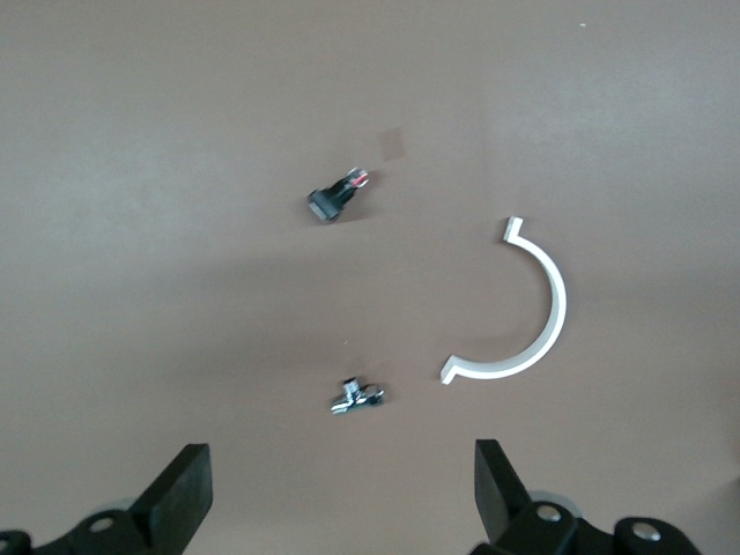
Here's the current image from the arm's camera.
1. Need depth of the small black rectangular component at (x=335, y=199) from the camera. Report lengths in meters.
It's 0.45 m away.
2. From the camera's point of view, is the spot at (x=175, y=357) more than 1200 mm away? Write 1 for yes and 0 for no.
0
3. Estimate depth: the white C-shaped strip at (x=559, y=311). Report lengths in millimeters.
473 mm.
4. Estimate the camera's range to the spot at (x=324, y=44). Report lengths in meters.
It's roughly 0.45 m from the lens.
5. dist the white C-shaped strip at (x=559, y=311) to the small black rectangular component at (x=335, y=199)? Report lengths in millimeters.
261 mm
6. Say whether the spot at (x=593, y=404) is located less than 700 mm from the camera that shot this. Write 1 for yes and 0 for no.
1
